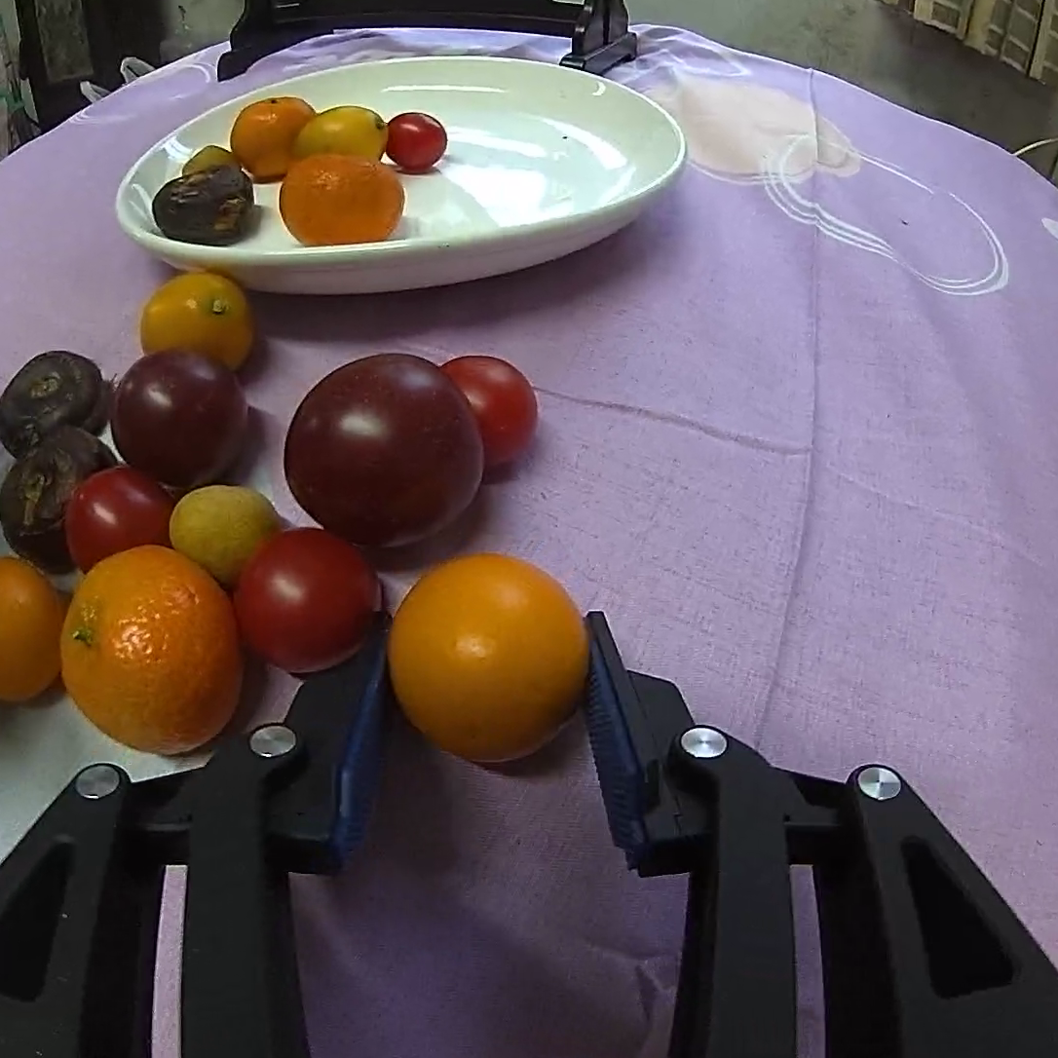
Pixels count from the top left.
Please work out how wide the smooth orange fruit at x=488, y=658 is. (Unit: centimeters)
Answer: Around 3.6 centimeters.
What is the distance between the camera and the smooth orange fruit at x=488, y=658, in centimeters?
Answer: Around 9.4 centimeters.
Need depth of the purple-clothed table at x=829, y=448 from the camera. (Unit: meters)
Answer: Around 0.159 meters.
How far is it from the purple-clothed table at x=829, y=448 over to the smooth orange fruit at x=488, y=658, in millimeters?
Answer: Around 126 millimeters.
